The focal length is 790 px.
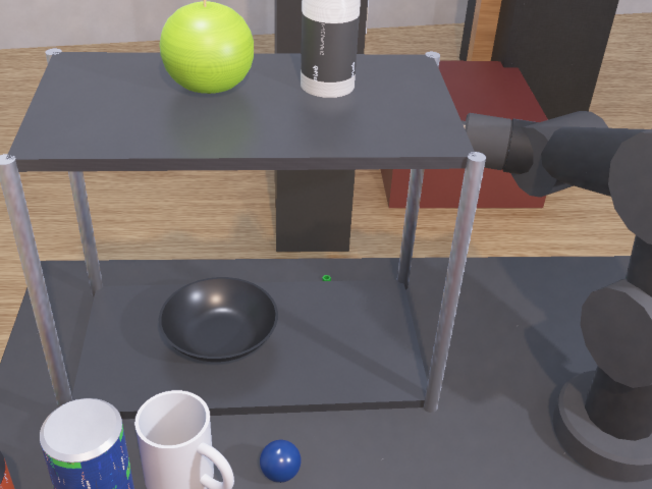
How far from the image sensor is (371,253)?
2234 mm

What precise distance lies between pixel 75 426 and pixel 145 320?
0.875ft

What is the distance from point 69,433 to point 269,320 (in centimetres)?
29.1

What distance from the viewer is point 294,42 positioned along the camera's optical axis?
1.83 meters

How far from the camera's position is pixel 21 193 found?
0.64 metres

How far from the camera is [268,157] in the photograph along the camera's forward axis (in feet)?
2.09

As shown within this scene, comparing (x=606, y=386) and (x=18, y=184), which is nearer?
(x=18, y=184)

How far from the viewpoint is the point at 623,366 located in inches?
27.90

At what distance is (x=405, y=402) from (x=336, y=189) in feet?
4.26

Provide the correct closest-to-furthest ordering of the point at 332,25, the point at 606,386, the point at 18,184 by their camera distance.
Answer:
1. the point at 18,184
2. the point at 332,25
3. the point at 606,386

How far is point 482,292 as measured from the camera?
996 mm

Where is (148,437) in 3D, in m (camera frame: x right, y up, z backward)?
(-0.169, -0.183, -0.751)

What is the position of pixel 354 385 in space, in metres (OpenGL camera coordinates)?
(0.030, -0.152, -0.850)

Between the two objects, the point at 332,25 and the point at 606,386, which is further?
the point at 606,386

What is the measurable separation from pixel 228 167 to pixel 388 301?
14.93 inches

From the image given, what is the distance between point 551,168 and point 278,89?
40.6 cm

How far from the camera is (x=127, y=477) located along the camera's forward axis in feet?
2.28

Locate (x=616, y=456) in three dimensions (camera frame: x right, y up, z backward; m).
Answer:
(0.282, -0.206, -0.761)

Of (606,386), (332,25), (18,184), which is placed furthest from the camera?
(606,386)

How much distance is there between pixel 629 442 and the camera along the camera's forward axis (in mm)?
774

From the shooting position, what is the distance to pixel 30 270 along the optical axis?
678mm

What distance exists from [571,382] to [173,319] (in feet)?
1.45
